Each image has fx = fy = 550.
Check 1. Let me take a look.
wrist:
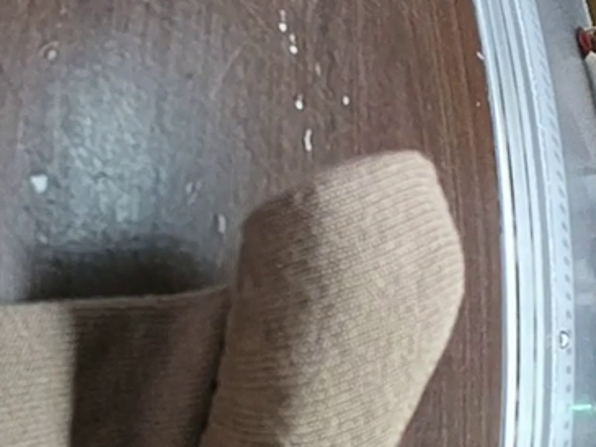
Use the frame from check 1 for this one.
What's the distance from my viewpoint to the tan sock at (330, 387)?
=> about 6.5 centimeters
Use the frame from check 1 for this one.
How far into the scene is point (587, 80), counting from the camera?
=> about 54.7 centimeters
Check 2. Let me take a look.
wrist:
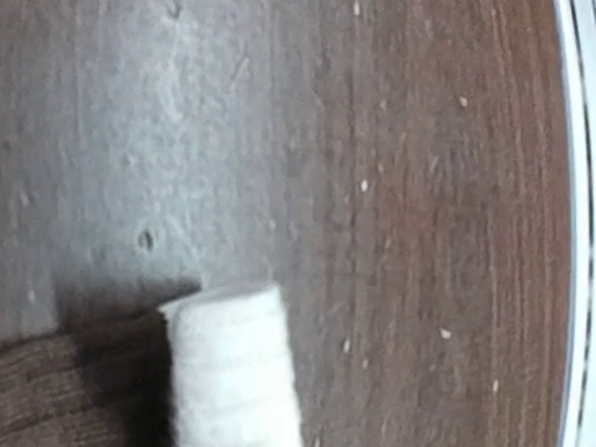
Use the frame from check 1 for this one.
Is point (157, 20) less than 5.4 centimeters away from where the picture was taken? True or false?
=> false
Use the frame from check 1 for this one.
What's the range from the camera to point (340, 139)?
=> about 14.2 centimeters
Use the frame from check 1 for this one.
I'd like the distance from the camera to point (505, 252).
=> about 23.2 centimeters
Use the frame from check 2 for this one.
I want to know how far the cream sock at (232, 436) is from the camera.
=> about 7.2 centimeters
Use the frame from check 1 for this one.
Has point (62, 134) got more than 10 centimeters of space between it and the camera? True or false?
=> false
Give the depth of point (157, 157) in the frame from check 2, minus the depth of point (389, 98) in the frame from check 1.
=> -7.5 centimeters
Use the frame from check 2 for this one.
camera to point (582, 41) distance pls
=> about 21.4 centimeters
